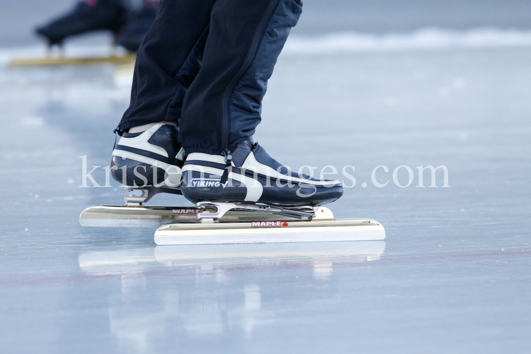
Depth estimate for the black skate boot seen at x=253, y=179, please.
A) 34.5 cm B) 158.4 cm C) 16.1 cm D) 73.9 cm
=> B
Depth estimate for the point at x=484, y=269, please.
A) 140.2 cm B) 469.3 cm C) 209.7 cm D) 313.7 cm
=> A
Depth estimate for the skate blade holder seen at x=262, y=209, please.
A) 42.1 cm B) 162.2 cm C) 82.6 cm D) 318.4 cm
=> B
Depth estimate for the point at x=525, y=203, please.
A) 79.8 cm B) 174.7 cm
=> B
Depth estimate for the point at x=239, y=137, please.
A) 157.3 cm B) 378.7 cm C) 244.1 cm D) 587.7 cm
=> A
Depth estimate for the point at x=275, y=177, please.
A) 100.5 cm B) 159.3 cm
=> B
